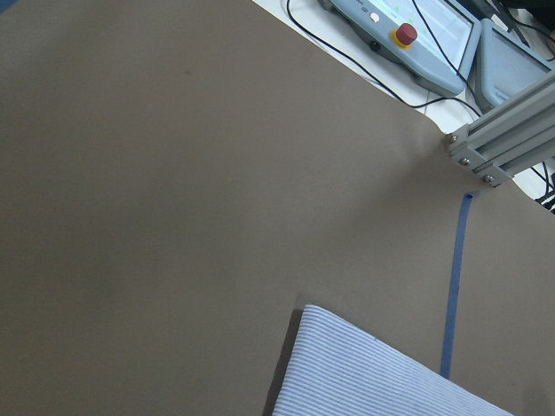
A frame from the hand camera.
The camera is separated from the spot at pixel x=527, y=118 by 35.1cm.
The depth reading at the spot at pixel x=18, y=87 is 25.4cm.
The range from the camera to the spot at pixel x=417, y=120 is 41.5cm.
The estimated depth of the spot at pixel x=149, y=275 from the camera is 24.5cm.
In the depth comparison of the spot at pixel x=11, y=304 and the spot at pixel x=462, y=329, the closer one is the spot at pixel x=11, y=304.
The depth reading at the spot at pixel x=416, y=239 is 35.3cm.
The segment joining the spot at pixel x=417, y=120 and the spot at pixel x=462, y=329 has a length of 20.4cm.
